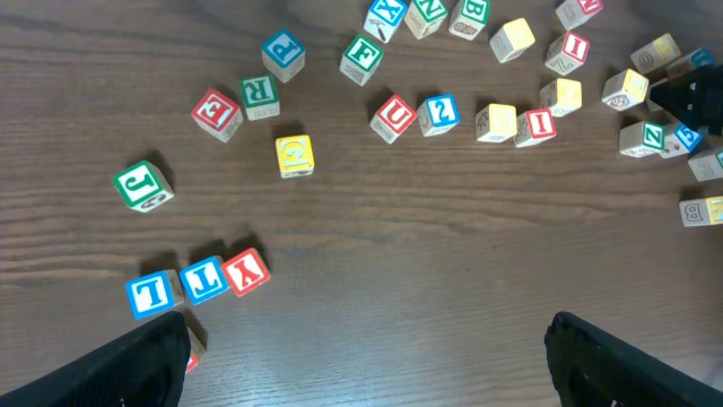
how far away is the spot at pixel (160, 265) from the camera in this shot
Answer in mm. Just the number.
317
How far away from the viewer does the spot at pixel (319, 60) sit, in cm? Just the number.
37.1
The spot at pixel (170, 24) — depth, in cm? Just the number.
34.7
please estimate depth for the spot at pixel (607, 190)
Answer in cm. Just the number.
42.1
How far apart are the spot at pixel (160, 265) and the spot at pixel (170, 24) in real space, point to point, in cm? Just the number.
22.7
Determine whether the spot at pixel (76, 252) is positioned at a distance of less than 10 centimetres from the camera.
no
